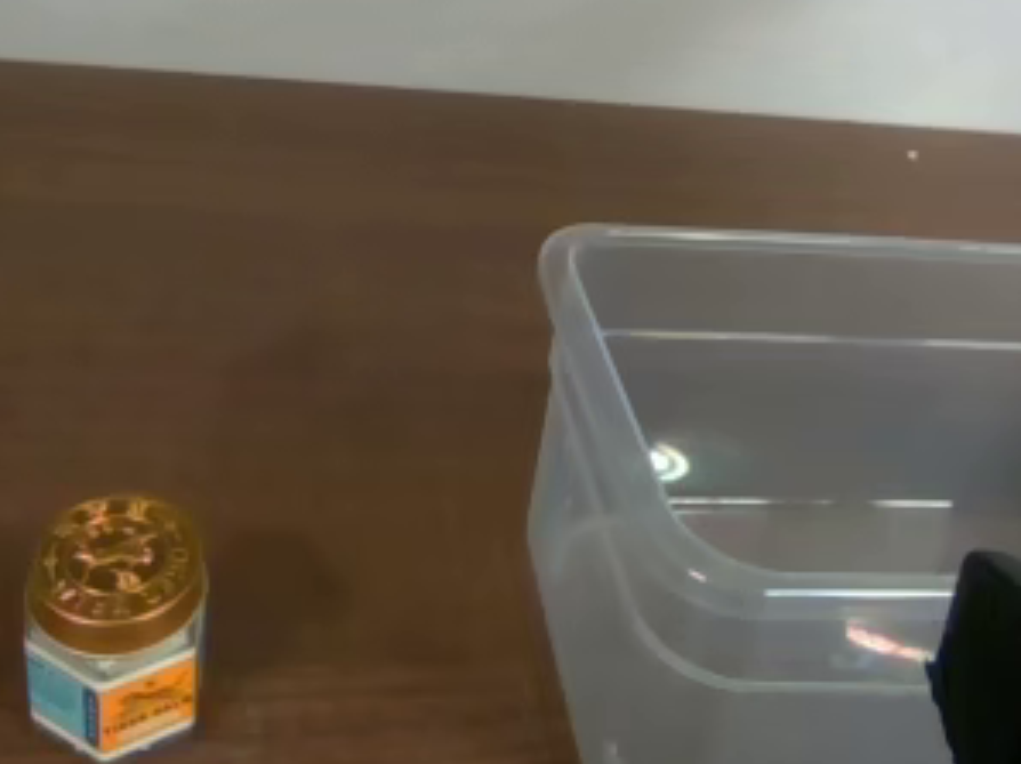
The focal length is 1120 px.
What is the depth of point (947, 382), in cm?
34.7
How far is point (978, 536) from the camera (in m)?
0.364
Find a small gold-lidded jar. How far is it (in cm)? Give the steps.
Pixel: (118, 570)
Opposite edges: (107, 759), (123, 496)
Size in pixels = √((123 - 107)² + (759 - 496)²) = 263 px
True size ≈ 6.0 cm
Depth = focal length · true size / size in pixels = 1120 · 6.0 / 263 = 25.6 cm
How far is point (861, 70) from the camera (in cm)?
65.7
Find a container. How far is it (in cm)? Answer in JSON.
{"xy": [847, 405], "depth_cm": 34.7}
